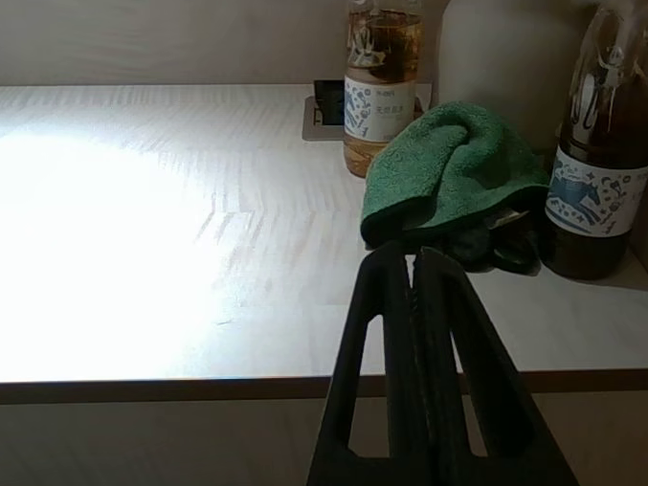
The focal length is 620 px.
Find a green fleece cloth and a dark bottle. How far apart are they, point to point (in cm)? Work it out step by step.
Green fleece cloth: at (455, 170), depth ≈ 47.8 cm
Dark bottle: at (634, 44), depth ≈ 36.4 cm
Difference across the image ≈ 10.5 cm
Depth difference = 47.8 - 36.4 = 11.4 cm
Distance = √(difference across the image² + depth difference²) = √(10.5² + 11.4²) = 15.5 cm
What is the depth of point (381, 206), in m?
0.475
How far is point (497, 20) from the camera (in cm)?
47.7
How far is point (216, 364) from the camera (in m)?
0.386
